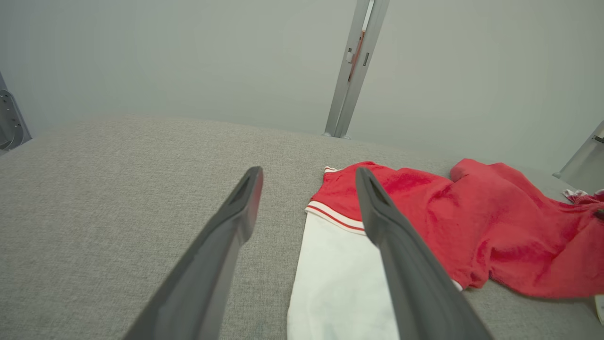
Of the spot at pixel 310,94 and the spot at pixel 146,285, the more remote from the camera is the spot at pixel 310,94.
Of the spot at pixel 223,86 and the spot at pixel 329,179, nearest the camera position is the spot at pixel 329,179.
From the viewpoint of this photo, the pale wall at 141,56 is 60.9cm away.
The camera depth at the spot at pixel 240,84 is 66.3cm.
Along the camera's viewing axis, the spot at pixel 235,53 is 61.7cm out.
In this image, the depth of the spot at pixel 549,98 is roughly 73.0cm.
Measured point to point, the spot at pixel 235,53 and the pale wall at 141,56 are 25.7cm apart.
